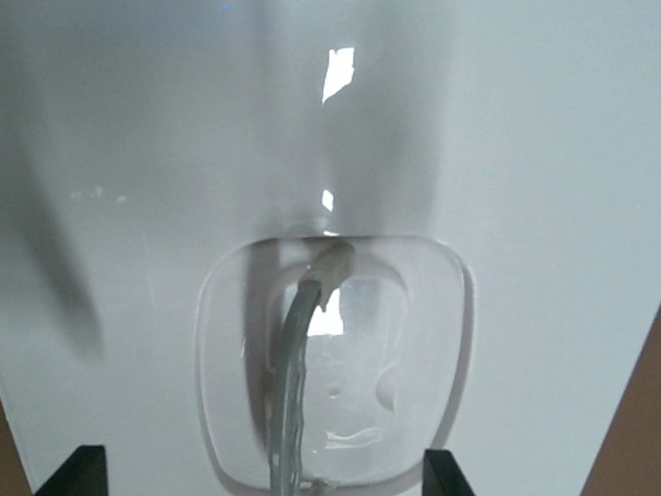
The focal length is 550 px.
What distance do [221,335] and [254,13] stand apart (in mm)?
116

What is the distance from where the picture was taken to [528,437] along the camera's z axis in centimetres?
25.2

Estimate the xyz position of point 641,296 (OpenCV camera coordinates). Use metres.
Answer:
(0.123, 0.019, 0.221)

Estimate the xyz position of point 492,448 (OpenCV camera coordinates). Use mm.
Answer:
(75, 93, 252)

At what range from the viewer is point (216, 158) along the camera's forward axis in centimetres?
17.4

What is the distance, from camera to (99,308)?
0.197 metres

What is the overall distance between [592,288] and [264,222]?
12.9 centimetres

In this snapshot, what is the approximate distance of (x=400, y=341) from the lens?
21.8cm

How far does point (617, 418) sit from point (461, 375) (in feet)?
0.311

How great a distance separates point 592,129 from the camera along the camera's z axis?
183 millimetres

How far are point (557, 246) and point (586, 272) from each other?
1.9 centimetres

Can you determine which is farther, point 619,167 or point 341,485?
point 341,485

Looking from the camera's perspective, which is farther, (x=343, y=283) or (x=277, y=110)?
(x=343, y=283)

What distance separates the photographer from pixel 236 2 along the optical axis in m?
0.154

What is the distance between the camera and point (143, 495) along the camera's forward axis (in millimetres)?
246

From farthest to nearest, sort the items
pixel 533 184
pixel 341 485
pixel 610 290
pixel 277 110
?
pixel 341 485, pixel 610 290, pixel 533 184, pixel 277 110

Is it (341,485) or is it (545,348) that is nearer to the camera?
(545,348)

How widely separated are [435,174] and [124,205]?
0.340 ft

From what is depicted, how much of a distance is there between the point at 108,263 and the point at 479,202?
13.1 cm

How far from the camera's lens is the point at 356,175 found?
0.182 meters

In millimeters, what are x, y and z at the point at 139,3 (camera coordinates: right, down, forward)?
(-53, -67, 151)

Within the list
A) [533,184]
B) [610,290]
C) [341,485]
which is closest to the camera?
[533,184]

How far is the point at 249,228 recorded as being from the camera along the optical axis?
18.8cm
